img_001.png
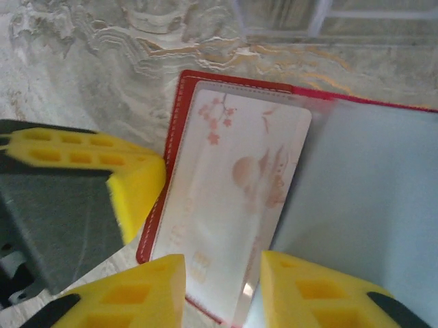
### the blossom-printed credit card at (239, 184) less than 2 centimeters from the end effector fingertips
no

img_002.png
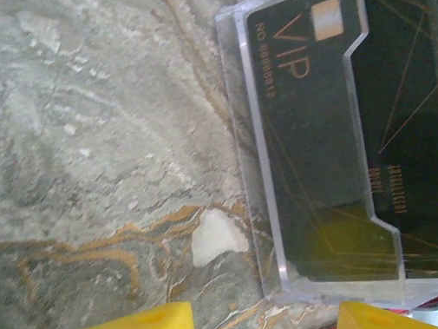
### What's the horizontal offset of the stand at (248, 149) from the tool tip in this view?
The left-right offset of the stand at (248, 149) with respect to the end effector is 0.6 centimeters left.

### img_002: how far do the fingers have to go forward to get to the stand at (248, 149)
Projected onto the approach axis, the distance from the fingertips to the stand at (248, 149) comes to 4.9 centimeters.

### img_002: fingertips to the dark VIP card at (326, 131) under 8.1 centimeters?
yes

